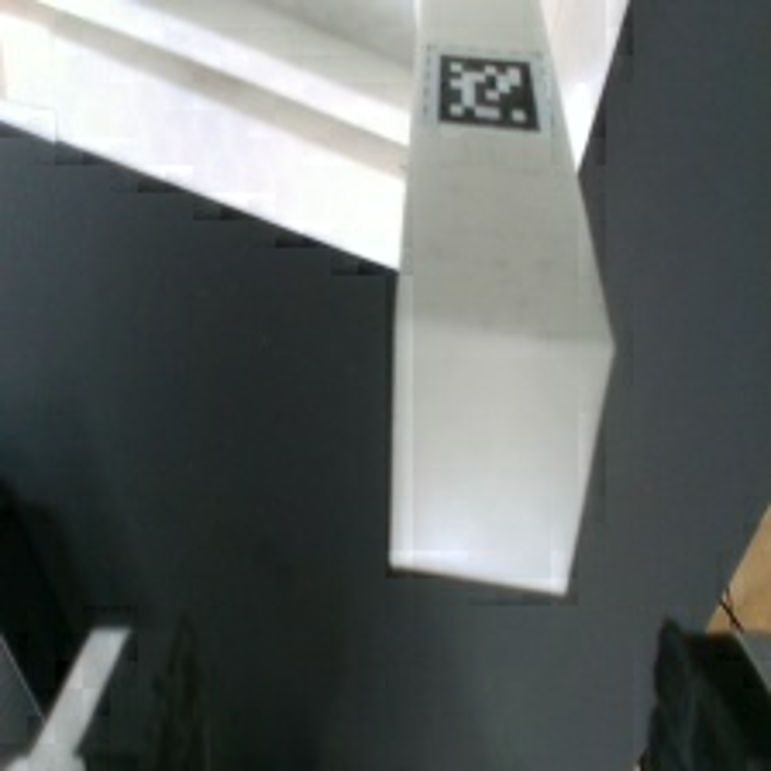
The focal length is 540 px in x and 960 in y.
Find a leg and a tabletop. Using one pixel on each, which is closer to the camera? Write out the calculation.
Leg: pixel (500, 345), depth ≈ 7.7 cm
Tabletop: pixel (208, 104), depth ≈ 17.8 cm
Depths: 7.7 < 17.8
Closer: leg
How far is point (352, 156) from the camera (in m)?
0.19
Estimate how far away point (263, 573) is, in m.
0.29
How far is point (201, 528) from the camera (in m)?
0.28
